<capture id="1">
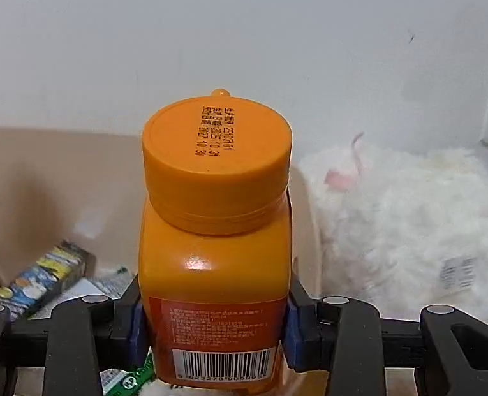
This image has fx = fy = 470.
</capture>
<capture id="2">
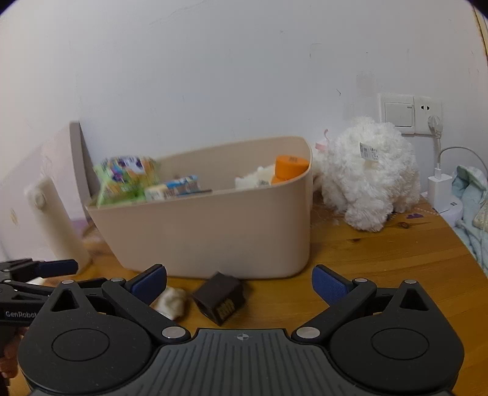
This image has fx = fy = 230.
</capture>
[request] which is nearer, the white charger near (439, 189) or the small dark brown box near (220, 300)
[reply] small dark brown box
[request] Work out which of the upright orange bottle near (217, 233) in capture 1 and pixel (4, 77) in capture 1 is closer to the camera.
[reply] upright orange bottle near (217, 233) in capture 1
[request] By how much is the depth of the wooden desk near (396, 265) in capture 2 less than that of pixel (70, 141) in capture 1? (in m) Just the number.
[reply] 0.107
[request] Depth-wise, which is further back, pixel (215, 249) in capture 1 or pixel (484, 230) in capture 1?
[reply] pixel (484, 230) in capture 1
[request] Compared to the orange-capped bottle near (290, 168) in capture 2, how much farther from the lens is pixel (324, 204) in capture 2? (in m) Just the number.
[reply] 0.136
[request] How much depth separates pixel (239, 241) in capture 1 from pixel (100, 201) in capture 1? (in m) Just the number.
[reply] 0.242
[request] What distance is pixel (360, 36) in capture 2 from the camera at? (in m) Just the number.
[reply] 0.293
